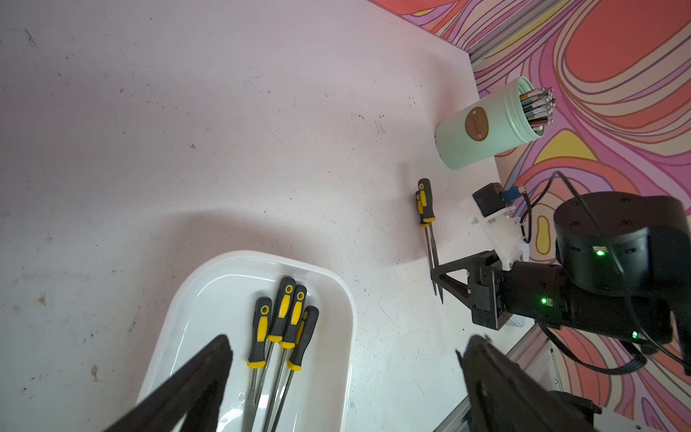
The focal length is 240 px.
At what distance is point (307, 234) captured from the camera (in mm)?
306

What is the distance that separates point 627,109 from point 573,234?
533mm

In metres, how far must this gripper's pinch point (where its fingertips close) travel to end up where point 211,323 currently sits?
0.195

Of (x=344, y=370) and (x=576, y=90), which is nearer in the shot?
(x=344, y=370)

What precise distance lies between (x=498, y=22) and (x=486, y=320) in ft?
2.369

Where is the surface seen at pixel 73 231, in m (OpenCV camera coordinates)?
(-0.219, 0.014, 0.193)

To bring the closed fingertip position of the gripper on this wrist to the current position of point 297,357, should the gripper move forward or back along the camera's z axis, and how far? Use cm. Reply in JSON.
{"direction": "forward", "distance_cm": 16.1}

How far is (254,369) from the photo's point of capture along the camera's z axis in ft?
0.798

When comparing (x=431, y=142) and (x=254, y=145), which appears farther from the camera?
(x=431, y=142)

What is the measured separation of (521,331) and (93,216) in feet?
2.496

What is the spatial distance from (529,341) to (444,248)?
0.359 metres

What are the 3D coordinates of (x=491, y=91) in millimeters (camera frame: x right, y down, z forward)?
(420, -330, 701)

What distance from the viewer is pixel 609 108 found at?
51.9 centimetres

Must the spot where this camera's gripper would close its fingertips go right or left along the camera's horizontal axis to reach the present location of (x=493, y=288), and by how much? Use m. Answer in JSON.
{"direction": "right", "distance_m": 0.167}

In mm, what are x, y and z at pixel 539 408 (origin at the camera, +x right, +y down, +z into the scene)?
(48, 46, 60)

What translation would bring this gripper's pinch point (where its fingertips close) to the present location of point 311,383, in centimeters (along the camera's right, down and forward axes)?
(-4.0, 13.1, 17.8)

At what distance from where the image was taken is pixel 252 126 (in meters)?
0.292

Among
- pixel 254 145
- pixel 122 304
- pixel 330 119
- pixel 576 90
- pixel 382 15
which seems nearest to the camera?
pixel 122 304

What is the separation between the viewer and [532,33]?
24.33 inches

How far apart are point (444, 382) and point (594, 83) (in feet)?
2.206

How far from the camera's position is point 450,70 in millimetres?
606

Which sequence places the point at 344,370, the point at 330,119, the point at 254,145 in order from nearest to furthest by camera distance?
the point at 344,370 < the point at 254,145 < the point at 330,119

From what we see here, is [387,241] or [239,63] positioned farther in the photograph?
[387,241]

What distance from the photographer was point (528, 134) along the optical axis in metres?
0.396

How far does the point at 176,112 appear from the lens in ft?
0.819

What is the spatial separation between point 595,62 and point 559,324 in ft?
1.976

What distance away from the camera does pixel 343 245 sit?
0.333m
